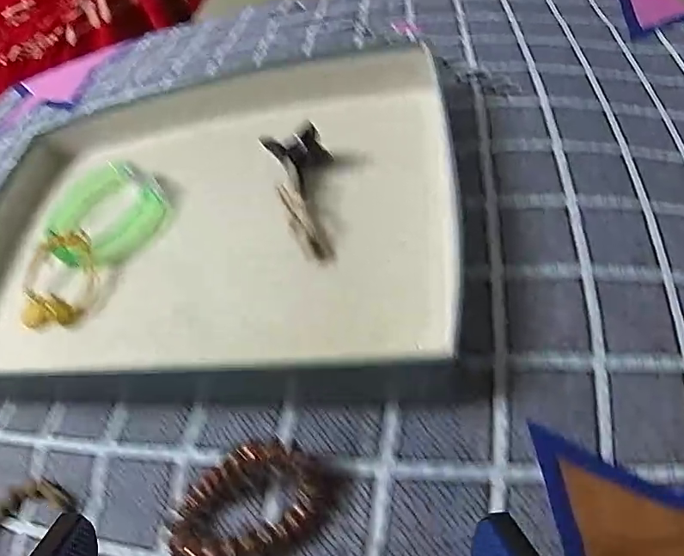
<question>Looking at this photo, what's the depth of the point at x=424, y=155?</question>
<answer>around 27 cm</answer>
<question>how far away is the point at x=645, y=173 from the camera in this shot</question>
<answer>around 24 cm</answer>
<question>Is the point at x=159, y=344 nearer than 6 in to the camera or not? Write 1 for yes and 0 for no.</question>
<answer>0</answer>
